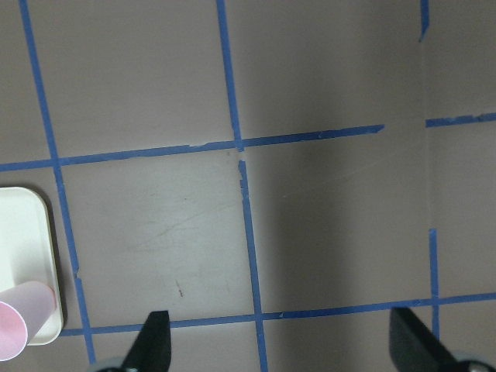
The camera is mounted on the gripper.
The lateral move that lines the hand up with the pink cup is 300 mm to the left.
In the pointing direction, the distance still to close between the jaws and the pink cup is 286 mm.
